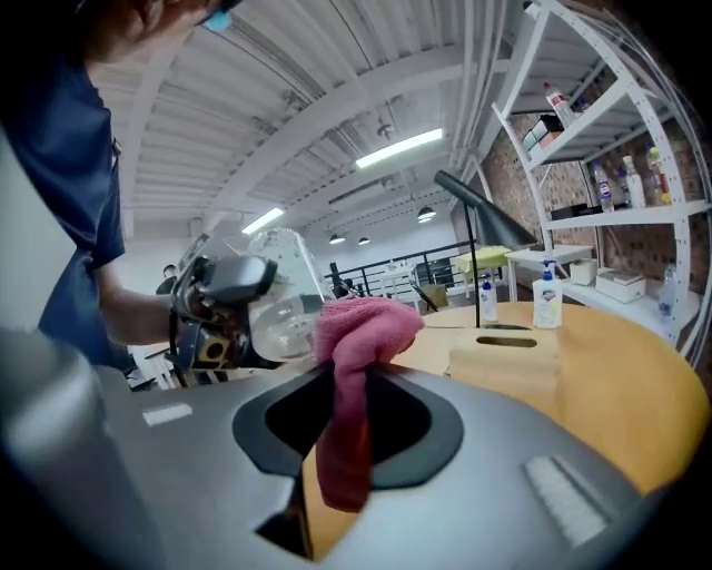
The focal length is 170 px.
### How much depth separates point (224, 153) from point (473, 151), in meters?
0.71

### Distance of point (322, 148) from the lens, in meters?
2.12

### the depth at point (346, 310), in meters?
0.10

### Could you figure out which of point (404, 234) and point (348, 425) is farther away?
point (404, 234)

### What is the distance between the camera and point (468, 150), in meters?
2.25

